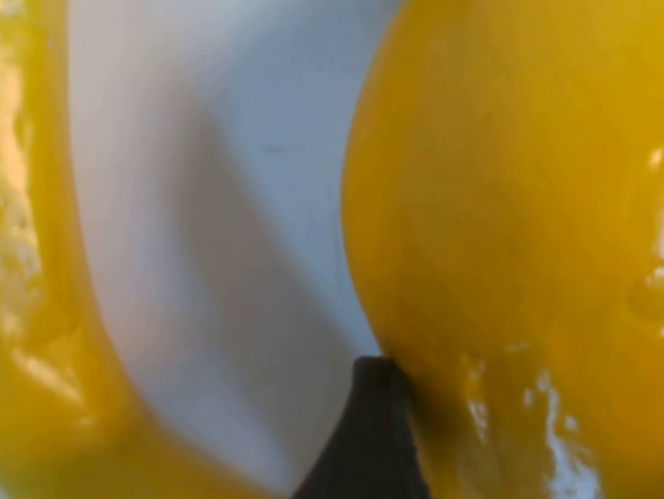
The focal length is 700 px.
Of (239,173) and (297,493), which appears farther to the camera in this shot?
(239,173)

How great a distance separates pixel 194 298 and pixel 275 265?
1.9cm

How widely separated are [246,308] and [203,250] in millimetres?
16

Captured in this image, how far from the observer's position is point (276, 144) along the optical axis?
147 mm

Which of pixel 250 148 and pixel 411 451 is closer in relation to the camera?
pixel 411 451

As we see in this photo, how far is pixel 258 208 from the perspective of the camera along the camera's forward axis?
0.15 meters

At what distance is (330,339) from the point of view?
0.501 feet

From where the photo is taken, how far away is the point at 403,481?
0.226ft

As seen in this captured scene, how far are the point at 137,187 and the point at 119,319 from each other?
2.8cm

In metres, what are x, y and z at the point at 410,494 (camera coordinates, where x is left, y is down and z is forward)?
(-0.007, 0.022, 0.064)

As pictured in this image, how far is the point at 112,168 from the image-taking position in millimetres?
143

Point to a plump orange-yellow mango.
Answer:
[534, 213]

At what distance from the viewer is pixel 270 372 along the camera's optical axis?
0.499 feet

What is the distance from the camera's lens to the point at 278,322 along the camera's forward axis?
5.95 inches

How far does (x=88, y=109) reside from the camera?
14.1 cm

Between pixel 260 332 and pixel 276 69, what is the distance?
5.5 centimetres

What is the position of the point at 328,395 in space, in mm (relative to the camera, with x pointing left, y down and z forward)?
(1, 32, 154)

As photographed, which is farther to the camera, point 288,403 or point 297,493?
point 288,403
